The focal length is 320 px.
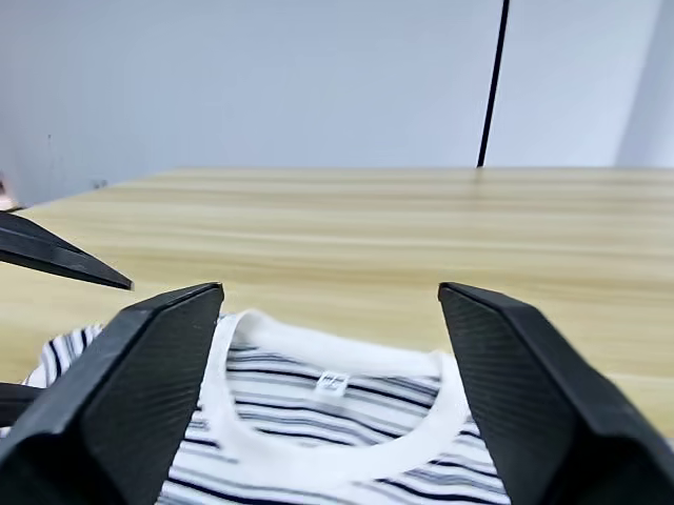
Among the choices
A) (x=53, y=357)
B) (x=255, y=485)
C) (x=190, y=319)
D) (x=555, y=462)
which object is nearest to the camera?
(x=555, y=462)

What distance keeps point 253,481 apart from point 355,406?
0.064 metres

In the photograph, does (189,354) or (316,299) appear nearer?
(189,354)

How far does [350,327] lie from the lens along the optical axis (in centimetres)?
26.3

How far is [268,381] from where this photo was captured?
0.664ft

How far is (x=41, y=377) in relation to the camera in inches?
8.40

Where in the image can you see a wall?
(264,84)

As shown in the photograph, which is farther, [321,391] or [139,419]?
[321,391]

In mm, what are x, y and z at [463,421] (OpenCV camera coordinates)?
(67, 79, 168)

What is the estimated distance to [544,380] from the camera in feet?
0.184

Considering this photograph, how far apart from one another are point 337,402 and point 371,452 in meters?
0.035

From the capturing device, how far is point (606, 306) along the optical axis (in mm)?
272

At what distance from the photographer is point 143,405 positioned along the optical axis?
0.064 m

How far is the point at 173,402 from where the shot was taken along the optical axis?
7.4cm

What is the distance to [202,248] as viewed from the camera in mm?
431

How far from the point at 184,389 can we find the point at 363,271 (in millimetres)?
281

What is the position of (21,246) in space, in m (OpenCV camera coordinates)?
(-0.127, -0.010, 0.128)

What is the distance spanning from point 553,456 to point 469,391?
32 millimetres
